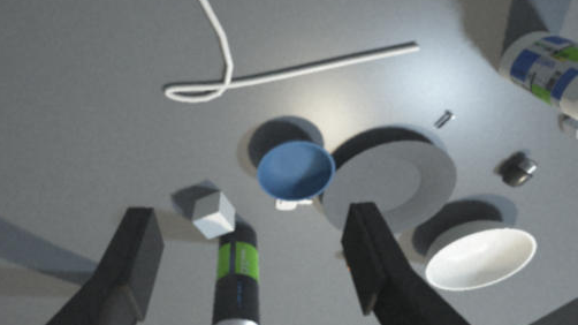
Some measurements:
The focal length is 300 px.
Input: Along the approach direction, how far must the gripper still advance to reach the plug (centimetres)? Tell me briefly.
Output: Looks like 18.0 cm.
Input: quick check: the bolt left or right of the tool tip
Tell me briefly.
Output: Right.
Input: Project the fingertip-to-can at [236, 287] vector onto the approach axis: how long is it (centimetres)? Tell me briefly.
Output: 10.2 cm.
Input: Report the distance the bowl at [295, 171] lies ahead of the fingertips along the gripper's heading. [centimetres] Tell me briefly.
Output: About 19.4 cm along the axis.
